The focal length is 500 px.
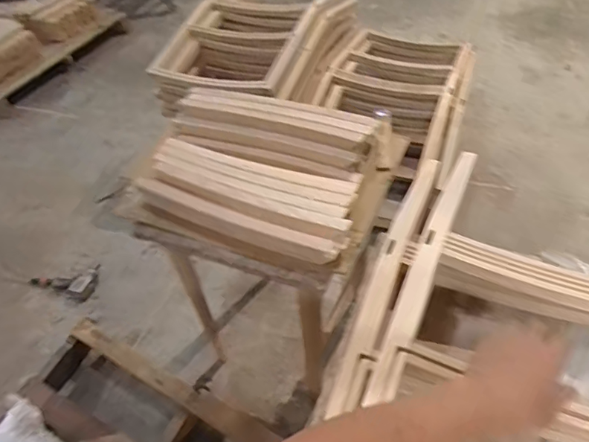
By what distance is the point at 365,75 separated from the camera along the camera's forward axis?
1.96 meters

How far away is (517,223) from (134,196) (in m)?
1.33

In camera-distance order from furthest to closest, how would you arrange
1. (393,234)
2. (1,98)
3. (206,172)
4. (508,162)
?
(1,98), (508,162), (206,172), (393,234)

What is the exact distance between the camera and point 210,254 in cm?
105.5

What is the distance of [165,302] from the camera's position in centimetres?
181.6

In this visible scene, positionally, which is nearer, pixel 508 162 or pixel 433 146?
pixel 433 146

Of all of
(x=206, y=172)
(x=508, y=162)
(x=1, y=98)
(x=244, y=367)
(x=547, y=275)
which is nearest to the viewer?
(x=547, y=275)

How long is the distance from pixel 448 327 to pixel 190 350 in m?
1.03

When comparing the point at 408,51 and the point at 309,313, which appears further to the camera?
the point at 408,51

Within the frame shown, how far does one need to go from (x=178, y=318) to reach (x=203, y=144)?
720 mm

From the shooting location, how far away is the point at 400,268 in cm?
82.0

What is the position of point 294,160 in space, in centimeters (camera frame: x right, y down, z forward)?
(-0.1, -14.2, 118.0)

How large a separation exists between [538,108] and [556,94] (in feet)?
0.42

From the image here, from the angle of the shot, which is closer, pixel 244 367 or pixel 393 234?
pixel 393 234

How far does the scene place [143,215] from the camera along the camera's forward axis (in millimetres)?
1132

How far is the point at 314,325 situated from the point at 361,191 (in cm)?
34.5

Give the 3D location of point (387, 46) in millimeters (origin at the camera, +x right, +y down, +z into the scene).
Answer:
(424, -792, 2279)

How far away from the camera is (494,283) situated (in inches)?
32.23

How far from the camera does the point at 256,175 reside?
1.18 metres

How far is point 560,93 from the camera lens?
2.31 meters

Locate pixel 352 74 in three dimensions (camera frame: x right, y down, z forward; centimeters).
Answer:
(22.3, -56.5, 194.0)

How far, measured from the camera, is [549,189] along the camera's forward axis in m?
1.92

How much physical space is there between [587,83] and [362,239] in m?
1.92
